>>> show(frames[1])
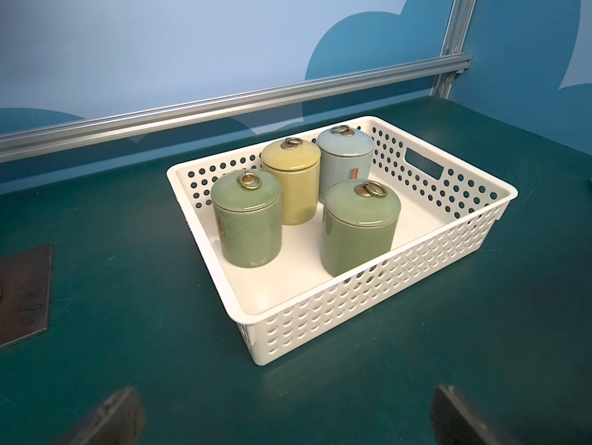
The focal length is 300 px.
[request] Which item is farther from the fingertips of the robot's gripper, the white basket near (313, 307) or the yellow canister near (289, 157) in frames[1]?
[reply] the yellow canister
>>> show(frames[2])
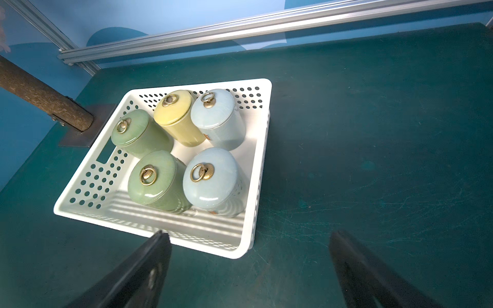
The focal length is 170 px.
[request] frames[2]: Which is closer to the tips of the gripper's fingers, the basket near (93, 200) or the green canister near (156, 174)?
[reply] the green canister
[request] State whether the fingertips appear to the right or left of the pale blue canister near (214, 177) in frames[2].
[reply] right
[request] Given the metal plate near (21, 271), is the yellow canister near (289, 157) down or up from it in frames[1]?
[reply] up
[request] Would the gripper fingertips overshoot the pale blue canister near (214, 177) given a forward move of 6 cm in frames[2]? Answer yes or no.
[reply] no
